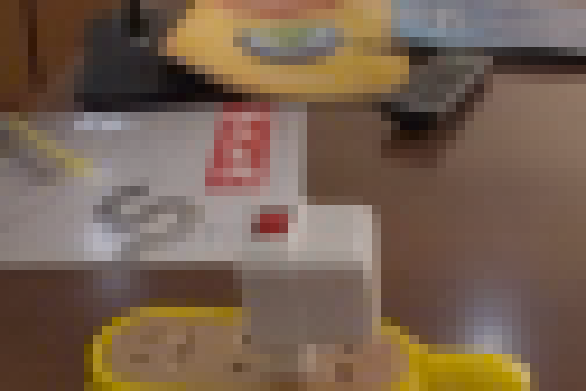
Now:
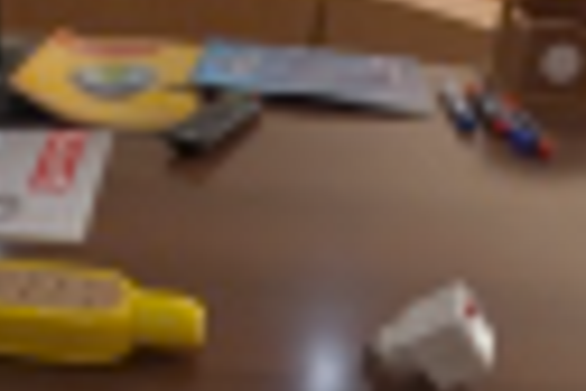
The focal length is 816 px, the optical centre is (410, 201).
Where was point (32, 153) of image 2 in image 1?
[204, 139]
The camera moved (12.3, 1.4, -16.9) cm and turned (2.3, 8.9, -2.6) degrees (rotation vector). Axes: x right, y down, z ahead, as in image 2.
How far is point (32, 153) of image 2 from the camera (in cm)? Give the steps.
Match in image 1: (204, 139)
Lens distortion: too large to triangulate
Depth by eye ≈ 70.4 cm
